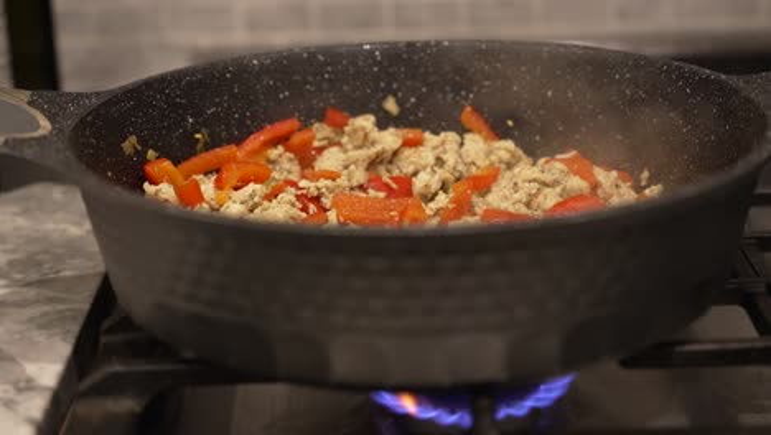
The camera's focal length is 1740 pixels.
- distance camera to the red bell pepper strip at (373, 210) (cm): 75.4
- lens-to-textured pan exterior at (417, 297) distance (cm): 62.4
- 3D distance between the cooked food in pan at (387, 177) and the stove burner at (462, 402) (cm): 17.5
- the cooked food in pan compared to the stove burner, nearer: stove burner
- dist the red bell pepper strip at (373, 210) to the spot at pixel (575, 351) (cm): 13.5
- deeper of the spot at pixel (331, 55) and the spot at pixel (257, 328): spot at pixel (331, 55)
